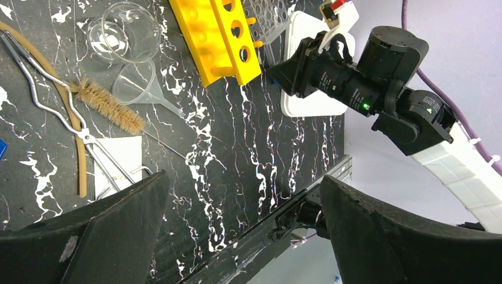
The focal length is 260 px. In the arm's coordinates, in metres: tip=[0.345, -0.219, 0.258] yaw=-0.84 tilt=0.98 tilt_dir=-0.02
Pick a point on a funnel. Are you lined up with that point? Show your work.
Funnel: at (137, 86)
Where the gripper would land, going straight down: (105, 128)
Gap right in the image ≈ 0.043 m
Gap up in the image ≈ 0.049 m
Image right, in the arm's axes = (cos(yaw), sin(yaw)) = (cos(-0.84), sin(-0.84)) = (0.667, -0.745)
Image up, in the arm's axes = (-sin(yaw), cos(yaw)) = (0.745, 0.667)
Move = gap right * image right + gap up * image up = 0.043 * (0.667, -0.745) + 0.049 * (0.745, 0.667) = (0.065, 0.001) m
Target = tip + move = (0.345, -0.219) + (0.065, 0.001) = (0.410, -0.218) m
Distance to move = sqrt(0.065^2 + 0.001^2) = 0.065 m
Lined up (within 0.02 m)? 0.065 >= 0.02, so no
